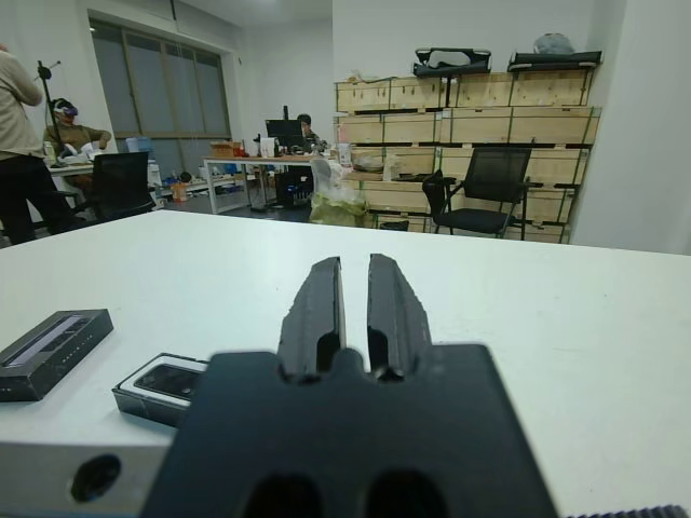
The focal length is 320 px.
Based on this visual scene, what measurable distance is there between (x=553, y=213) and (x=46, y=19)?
15.894 ft

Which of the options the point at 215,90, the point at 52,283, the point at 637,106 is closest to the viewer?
the point at 52,283

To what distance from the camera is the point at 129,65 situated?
3.785 metres

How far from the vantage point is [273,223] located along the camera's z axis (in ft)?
2.574

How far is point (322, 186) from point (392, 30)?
1.600 meters

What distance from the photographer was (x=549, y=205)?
2.456 meters

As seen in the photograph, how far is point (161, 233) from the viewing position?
70.2 cm

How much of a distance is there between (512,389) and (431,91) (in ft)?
9.289

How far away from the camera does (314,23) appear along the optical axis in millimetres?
4222

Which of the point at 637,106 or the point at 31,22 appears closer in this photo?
the point at 637,106

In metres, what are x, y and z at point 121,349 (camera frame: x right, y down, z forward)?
(-0.237, 0.073, 0.320)

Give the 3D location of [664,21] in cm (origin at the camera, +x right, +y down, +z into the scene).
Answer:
(161.4, -134.4, 156.1)

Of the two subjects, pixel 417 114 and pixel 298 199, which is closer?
pixel 417 114

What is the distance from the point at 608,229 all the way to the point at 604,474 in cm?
234.8

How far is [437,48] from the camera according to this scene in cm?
250.6

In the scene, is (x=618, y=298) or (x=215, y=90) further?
(x=215, y=90)

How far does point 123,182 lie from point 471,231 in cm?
227.9

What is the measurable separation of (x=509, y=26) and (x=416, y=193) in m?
1.527

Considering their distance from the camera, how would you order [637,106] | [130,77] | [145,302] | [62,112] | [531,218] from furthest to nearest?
[130,77] → [62,112] → [531,218] → [637,106] → [145,302]

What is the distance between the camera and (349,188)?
2.649 metres

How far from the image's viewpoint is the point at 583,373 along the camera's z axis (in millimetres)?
286

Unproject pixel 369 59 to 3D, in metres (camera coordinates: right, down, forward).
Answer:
(0.123, -2.052, 3.017)

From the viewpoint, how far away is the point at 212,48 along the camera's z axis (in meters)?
4.665
